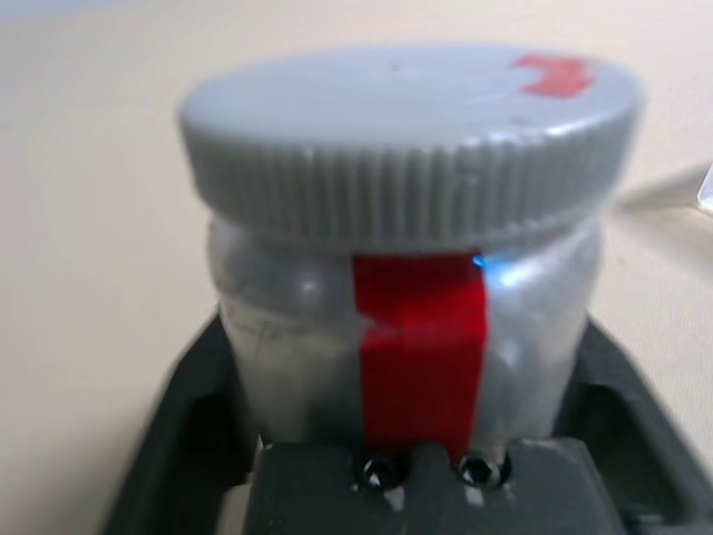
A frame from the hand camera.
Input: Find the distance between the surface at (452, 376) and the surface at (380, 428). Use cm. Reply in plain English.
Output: From the surface at (452, 376) to the surface at (380, 428) it is 1.4 cm.
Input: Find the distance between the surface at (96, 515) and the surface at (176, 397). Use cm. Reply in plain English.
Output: From the surface at (96, 515) to the surface at (176, 397) it is 8.6 cm.
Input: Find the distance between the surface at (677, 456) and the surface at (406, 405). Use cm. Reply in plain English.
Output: From the surface at (677, 456) to the surface at (406, 405) it is 4.1 cm.
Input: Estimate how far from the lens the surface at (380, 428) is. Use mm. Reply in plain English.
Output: The surface at (380, 428) sits 66 mm from the camera.
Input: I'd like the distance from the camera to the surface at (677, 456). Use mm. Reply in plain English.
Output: Along the camera's viewing axis, the surface at (677, 456) is 65 mm out.
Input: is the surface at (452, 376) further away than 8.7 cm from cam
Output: nope
